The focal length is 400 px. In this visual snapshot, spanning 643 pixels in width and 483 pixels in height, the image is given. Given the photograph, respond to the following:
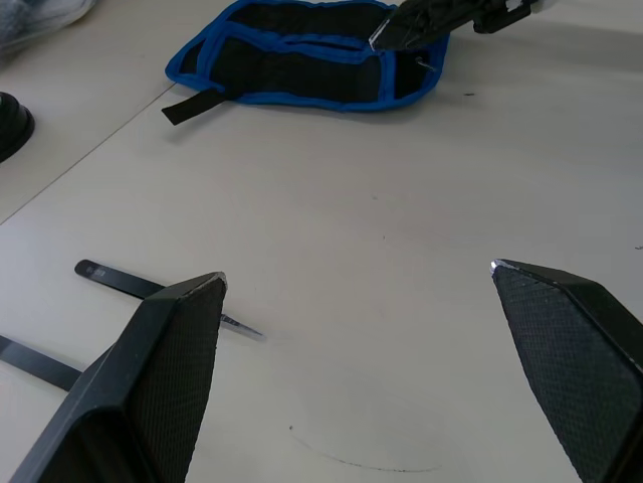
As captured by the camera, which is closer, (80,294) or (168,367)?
(168,367)

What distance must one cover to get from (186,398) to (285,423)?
0.360ft

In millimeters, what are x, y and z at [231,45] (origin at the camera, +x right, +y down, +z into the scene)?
(-79, -168, 341)

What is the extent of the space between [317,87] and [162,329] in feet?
0.90

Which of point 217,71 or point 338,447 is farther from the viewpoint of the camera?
point 217,71

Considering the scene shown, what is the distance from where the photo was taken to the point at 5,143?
0.29 meters

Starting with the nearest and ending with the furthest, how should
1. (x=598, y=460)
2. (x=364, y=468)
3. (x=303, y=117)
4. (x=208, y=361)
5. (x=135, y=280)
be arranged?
(x=598, y=460) → (x=208, y=361) → (x=364, y=468) → (x=135, y=280) → (x=303, y=117)

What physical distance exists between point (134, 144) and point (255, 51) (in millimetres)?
129

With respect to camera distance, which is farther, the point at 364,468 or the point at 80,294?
the point at 80,294

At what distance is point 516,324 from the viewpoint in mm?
91

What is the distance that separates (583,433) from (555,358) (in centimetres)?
1.3

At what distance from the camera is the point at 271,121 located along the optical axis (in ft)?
1.01

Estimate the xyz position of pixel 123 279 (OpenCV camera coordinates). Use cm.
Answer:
(-11.2, 2.2, 22.1)

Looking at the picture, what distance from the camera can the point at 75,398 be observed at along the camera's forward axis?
0.06 m

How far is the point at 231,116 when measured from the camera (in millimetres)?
317

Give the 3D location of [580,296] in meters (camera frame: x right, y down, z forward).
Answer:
(0.046, 0.010, 0.070)

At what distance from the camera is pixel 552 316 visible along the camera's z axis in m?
0.08

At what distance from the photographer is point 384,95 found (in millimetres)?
288

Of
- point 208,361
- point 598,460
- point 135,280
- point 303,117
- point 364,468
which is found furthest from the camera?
point 303,117

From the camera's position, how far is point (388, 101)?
283 millimetres

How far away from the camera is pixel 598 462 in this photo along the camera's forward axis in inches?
2.53
